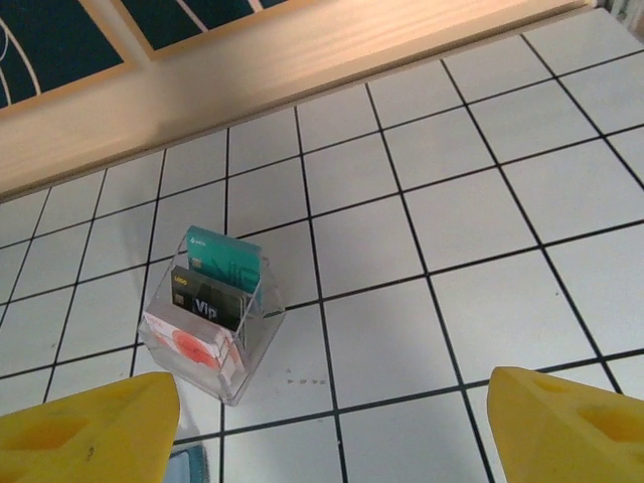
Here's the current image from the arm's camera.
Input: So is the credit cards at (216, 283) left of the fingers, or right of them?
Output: left
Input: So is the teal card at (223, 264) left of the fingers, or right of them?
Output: left
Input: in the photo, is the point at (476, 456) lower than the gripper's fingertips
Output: yes
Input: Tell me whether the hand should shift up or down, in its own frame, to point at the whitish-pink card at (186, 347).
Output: down
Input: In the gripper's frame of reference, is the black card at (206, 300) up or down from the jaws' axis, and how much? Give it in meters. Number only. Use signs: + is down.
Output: 0.126
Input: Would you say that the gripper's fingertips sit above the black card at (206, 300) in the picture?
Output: no
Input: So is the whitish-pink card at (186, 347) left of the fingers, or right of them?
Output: left
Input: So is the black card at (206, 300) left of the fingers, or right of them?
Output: left
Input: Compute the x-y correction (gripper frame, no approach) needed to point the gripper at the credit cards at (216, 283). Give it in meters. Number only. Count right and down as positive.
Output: (-0.093, 0.109)
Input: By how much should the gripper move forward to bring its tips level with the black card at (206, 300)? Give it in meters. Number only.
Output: 0.222
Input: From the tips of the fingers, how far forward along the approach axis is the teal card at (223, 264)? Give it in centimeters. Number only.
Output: 23.9
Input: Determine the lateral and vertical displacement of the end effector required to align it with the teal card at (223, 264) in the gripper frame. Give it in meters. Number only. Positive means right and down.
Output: (-0.089, 0.099)
